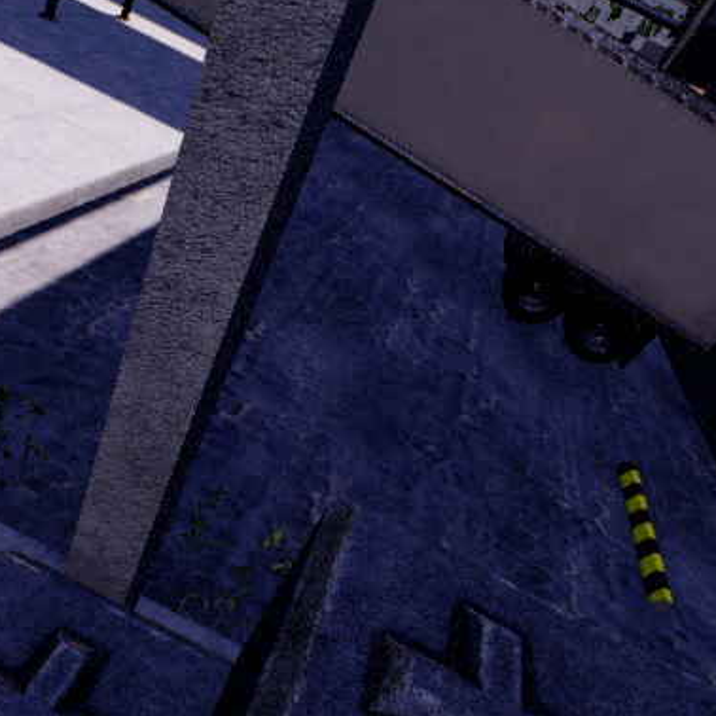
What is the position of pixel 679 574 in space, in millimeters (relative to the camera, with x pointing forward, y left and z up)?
(6802, -3534, -2380)

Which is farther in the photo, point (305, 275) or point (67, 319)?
point (305, 275)

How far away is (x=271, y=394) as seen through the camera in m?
5.77

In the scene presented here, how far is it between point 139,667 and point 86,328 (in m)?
3.77

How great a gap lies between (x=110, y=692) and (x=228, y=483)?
8.98ft

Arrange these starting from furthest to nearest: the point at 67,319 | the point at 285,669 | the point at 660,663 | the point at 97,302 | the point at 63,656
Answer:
the point at 97,302 > the point at 67,319 > the point at 63,656 > the point at 660,663 > the point at 285,669

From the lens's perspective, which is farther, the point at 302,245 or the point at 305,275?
the point at 302,245

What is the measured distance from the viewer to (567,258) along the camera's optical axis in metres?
9.40

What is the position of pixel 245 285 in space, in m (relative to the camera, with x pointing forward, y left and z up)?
(1.59, 0.30, 0.19)

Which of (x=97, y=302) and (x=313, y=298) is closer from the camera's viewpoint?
(x=97, y=302)

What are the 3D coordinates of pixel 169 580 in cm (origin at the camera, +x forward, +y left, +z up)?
(394, 122, -143)

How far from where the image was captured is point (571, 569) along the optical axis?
598 cm

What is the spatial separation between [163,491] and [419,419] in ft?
15.9

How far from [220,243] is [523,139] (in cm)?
827

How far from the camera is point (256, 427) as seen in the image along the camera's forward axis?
5353mm

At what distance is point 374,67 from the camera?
872 centimetres

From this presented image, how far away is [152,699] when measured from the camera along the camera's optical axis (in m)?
2.05

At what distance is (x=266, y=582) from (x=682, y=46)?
74.5 feet

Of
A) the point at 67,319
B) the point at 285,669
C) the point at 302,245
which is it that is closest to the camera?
the point at 285,669

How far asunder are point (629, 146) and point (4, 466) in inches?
333

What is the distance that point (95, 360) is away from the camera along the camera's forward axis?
5024 millimetres

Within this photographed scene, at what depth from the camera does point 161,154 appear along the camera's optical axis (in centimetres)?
733

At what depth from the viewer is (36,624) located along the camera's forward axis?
81.8 inches
